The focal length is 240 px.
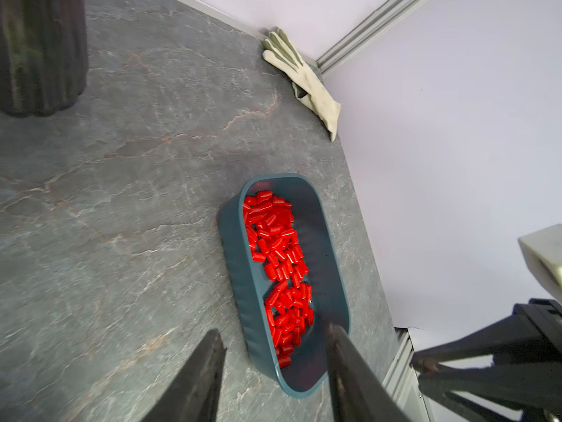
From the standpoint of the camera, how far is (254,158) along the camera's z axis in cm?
38.4

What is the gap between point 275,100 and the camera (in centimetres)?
46.2

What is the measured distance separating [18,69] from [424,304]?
2.616ft

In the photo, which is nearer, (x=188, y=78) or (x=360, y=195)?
(x=188, y=78)

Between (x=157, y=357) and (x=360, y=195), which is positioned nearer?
(x=157, y=357)

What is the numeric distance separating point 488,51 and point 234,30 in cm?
50.0

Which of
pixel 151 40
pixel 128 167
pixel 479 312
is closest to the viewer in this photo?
pixel 128 167

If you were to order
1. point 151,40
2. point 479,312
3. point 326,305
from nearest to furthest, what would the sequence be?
1. point 151,40
2. point 326,305
3. point 479,312

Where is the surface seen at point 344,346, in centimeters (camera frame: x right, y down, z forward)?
(2.1, 4.3, 8.2)

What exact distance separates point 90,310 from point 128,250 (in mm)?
55

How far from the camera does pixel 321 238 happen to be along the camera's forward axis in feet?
1.231

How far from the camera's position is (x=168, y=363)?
23.4 cm

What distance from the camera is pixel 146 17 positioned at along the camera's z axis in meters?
0.297

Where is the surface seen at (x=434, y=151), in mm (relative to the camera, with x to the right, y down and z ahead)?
(353, -131, 565)

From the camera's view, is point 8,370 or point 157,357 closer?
point 8,370

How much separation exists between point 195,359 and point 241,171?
30.1cm

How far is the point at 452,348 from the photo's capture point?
16.6cm

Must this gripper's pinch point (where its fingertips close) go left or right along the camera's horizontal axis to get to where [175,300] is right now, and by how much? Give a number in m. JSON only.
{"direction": "left", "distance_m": 0.109}

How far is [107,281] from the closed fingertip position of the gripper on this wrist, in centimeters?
19.5

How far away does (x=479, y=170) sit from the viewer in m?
0.526

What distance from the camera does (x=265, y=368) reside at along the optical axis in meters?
0.270

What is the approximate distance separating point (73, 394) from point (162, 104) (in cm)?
28.1

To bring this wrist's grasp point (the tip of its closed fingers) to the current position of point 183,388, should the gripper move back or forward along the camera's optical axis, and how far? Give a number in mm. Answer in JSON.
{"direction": "back", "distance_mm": 32}

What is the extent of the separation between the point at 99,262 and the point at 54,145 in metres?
0.106

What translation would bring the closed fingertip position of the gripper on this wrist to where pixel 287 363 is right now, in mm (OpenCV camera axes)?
(12, 140, 223)

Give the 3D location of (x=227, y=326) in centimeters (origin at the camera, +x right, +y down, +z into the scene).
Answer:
(-6.6, 13.0, 28.6)

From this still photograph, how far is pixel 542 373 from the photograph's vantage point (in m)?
0.139
